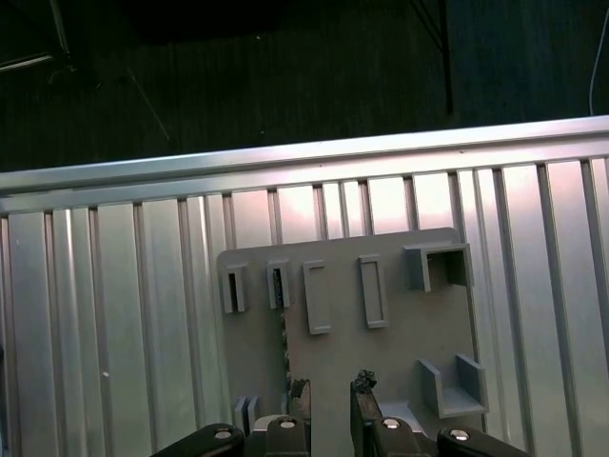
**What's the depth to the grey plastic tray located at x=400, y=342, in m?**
0.316 m.

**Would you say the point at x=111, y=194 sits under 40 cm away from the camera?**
Yes.

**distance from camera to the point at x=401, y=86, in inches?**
44.0 in.

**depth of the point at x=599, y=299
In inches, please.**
12.8 in.

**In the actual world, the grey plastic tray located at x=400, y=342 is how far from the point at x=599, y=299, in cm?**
18.2 cm.

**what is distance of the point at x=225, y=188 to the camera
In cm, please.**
32.8 cm.

